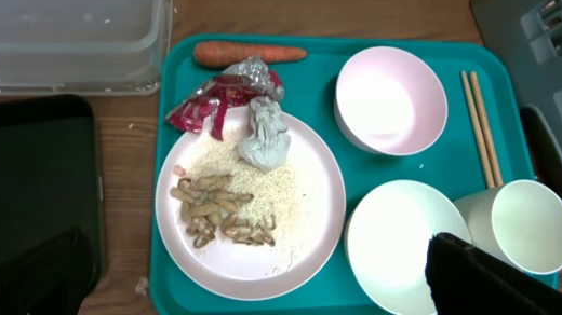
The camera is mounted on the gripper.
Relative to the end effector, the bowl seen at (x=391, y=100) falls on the right.
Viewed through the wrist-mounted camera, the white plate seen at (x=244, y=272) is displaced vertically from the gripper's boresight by 20.4 centimetres down.
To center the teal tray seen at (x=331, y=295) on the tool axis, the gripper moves 6.9 centimetres right and 23.1 centimetres down.
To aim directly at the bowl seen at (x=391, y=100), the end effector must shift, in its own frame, down.
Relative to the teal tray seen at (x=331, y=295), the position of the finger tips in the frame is higher.
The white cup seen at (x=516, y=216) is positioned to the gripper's right.
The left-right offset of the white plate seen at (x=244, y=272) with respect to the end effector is 1.6 centimetres left.
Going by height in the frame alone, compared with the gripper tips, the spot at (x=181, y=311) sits lower.
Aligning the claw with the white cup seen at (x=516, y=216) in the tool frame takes 24.4 centimetres right and 15.5 centimetres down.
